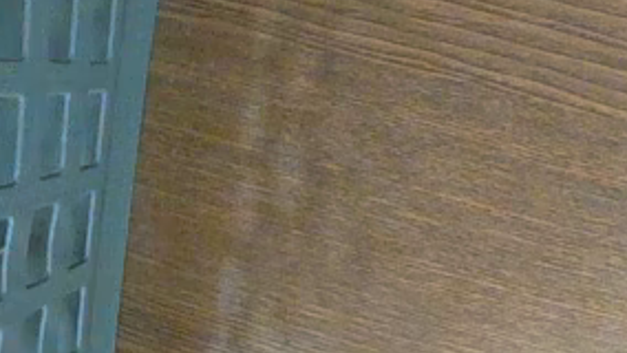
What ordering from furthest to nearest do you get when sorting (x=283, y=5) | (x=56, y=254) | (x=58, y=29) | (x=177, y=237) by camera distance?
(x=177, y=237) > (x=283, y=5) > (x=56, y=254) > (x=58, y=29)

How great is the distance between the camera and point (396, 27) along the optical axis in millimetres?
281

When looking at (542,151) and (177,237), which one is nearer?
(542,151)

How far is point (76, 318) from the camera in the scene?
300 mm

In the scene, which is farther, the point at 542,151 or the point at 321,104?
the point at 321,104

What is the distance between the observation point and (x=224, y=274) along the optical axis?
320mm

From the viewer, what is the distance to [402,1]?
0.916 ft

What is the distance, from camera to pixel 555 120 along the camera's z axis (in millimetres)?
262

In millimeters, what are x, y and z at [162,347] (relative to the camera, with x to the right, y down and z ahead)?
(-66, 77, 336)

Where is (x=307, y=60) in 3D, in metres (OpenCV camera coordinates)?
(-0.001, -0.046, 0.296)

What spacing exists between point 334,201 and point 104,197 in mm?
91

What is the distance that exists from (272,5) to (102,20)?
0.209 feet

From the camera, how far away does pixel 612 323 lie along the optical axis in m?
0.260

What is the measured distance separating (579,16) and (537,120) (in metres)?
0.041

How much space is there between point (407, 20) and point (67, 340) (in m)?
0.181

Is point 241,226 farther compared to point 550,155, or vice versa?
point 241,226

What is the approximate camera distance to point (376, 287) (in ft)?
0.968

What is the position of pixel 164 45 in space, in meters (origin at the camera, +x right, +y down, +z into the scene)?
(-0.060, -0.055, 0.319)

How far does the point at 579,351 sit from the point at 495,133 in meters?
0.092

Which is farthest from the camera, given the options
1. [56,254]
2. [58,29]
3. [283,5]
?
[283,5]

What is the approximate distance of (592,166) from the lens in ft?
0.846

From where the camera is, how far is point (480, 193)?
0.275 metres

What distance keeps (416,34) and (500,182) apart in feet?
0.217
